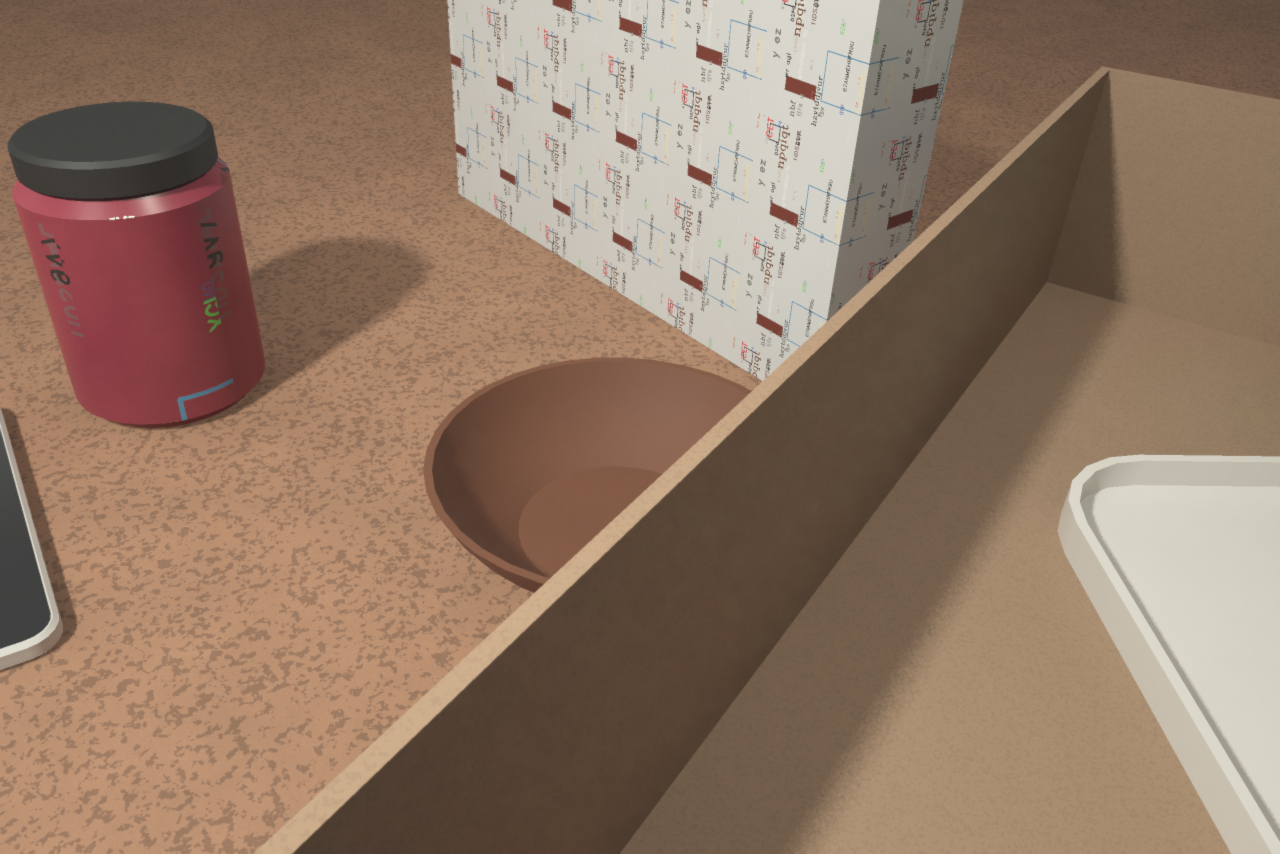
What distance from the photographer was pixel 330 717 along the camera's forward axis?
320 millimetres

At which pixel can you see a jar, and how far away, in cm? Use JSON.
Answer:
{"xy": [139, 260], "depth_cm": 39.3}

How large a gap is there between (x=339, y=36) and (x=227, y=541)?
2.287 ft

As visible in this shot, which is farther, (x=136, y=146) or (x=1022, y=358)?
(x=1022, y=358)

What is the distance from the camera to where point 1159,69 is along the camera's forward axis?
38.37 inches

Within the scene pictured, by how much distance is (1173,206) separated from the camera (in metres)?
0.532

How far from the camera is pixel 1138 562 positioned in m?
0.387

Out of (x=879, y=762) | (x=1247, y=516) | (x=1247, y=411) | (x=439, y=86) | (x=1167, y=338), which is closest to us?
(x=879, y=762)

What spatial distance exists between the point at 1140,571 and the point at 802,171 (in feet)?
0.659

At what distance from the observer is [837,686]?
0.335 metres

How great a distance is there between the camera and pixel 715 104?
17.81 inches

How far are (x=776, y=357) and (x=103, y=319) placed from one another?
279 millimetres

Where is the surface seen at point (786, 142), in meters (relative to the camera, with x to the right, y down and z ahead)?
(0.060, -0.116, 0.428)

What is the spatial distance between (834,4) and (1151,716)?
0.269m

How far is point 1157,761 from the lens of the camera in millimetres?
316

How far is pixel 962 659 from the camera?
34.7 cm

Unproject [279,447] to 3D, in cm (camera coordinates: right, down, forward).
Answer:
(-14.9, 0.8, 43.2)
